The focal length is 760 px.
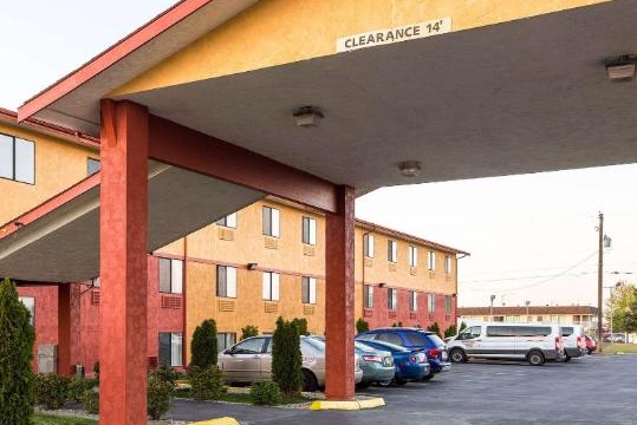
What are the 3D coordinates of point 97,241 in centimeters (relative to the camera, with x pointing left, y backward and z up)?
(438, -1474, -57)

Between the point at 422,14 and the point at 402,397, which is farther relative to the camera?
the point at 402,397

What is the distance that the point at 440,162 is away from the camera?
14689 millimetres

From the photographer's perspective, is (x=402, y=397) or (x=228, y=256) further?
(x=228, y=256)

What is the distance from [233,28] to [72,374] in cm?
1186

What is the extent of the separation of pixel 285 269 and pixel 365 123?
2302 cm

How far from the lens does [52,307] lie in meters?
22.3

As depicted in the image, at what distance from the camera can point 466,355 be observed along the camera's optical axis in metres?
37.4

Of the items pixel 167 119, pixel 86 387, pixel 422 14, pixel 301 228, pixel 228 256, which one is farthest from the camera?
pixel 301 228

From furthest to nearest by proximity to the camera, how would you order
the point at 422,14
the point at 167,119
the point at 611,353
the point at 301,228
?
the point at 611,353 > the point at 301,228 > the point at 167,119 > the point at 422,14

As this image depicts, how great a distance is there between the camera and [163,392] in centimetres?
1243

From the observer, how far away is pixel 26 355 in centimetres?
857

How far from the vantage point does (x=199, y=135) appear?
12166 mm

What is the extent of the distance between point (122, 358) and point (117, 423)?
874mm

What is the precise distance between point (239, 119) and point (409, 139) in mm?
3068

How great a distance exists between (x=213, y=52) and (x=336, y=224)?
756 centimetres

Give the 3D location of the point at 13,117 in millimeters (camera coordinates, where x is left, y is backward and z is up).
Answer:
(8705, -21057, 2738)

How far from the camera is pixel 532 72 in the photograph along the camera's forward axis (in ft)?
32.1

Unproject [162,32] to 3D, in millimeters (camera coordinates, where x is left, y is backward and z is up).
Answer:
(1962, -9506, 2263)

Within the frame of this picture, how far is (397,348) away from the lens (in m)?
23.6

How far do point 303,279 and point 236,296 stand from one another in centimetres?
590

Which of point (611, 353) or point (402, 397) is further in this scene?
point (611, 353)

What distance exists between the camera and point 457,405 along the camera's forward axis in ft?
55.7
